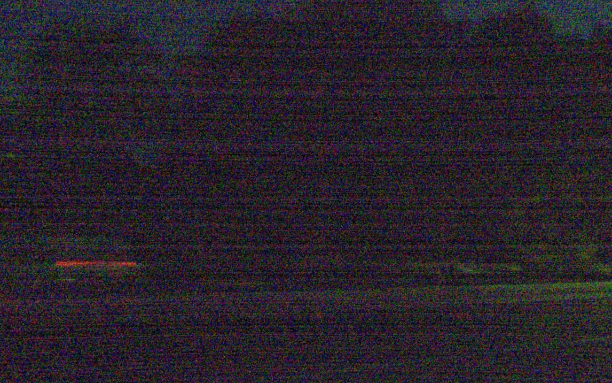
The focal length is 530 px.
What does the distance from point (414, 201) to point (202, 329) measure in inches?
1140

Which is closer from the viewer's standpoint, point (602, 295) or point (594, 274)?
point (602, 295)

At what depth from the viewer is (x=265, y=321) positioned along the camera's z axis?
7.21 metres

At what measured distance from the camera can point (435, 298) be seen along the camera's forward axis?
7819 millimetres

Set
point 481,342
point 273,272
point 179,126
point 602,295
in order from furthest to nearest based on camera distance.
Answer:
1. point 179,126
2. point 273,272
3. point 602,295
4. point 481,342

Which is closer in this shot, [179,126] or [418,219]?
[418,219]

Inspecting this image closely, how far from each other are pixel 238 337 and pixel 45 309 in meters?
2.19

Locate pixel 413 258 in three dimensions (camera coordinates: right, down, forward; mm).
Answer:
(7335, 4348, 35008)

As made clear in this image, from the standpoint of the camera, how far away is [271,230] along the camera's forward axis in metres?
36.2

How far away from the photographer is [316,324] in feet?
23.1

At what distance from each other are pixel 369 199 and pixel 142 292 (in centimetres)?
3427

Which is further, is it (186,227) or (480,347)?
(186,227)

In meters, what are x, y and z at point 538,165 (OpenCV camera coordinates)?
(14.58, -1.64, 31.90)

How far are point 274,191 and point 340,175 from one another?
5066 millimetres

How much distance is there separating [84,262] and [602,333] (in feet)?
38.9

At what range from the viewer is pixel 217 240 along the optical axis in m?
34.2

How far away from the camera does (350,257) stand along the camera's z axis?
34.0 m

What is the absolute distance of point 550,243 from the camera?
36060mm

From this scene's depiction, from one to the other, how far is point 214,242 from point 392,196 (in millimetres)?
12609

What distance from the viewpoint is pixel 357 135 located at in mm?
34152

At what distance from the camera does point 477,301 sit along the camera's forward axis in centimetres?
794

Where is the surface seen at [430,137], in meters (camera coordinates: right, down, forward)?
(7.82, -3.28, 32.75)

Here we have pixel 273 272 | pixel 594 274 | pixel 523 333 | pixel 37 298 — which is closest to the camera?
pixel 37 298
